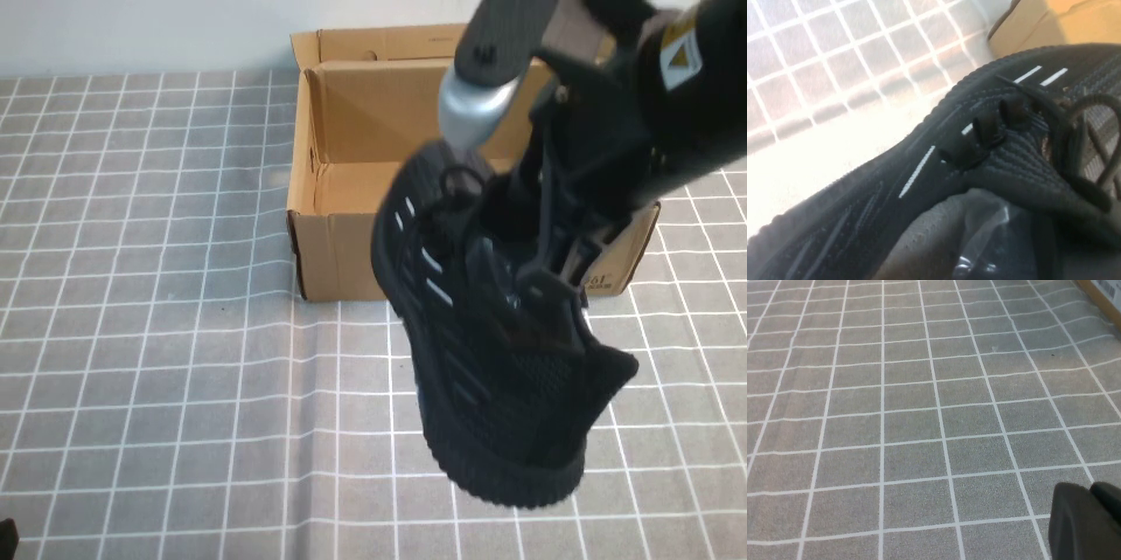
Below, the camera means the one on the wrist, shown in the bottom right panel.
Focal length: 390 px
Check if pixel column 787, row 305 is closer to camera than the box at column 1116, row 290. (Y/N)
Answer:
N
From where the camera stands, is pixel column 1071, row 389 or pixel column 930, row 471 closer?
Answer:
Pixel column 930, row 471
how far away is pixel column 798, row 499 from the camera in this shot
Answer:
27.9 cm
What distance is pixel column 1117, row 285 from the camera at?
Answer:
41.8 cm
